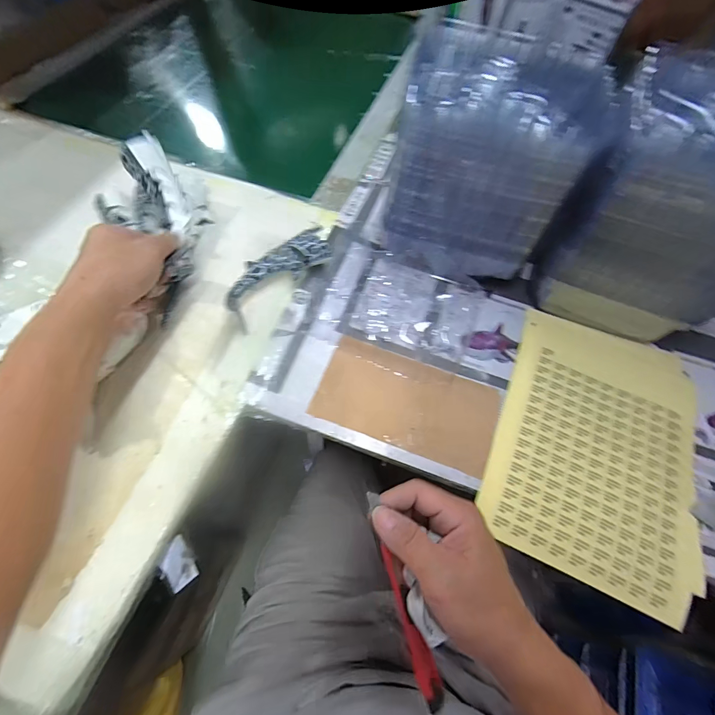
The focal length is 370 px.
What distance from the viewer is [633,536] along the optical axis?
0.379 m

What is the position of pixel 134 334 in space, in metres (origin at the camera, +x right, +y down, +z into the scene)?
(-0.256, -0.027, 0.422)

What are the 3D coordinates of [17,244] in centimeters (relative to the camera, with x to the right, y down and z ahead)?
(-47.3, -15.7, 51.1)

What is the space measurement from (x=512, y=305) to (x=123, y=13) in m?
1.053

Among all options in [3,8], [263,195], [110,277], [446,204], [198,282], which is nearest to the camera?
[110,277]

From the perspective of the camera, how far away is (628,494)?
0.398 m

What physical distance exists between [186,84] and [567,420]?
91.6cm

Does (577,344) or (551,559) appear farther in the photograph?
(577,344)

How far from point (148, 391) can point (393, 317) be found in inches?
11.97

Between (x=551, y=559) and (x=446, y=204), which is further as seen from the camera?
(x=446, y=204)

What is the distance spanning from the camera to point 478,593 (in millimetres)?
247

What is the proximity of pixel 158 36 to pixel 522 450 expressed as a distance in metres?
1.143

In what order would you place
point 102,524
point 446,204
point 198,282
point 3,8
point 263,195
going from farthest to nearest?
point 3,8
point 263,195
point 198,282
point 446,204
point 102,524

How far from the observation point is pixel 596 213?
1.260ft

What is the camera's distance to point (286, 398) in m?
0.420

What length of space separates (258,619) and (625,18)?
127.4 cm

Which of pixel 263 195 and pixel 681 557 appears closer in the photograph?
pixel 681 557

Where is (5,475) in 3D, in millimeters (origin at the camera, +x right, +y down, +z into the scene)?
(-225, 75, 235)

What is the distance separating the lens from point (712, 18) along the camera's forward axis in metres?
0.845

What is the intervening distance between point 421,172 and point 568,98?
0.200 meters

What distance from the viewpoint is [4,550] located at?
22.5 cm

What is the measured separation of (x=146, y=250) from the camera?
33.3 cm

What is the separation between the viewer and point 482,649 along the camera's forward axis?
0.243 meters
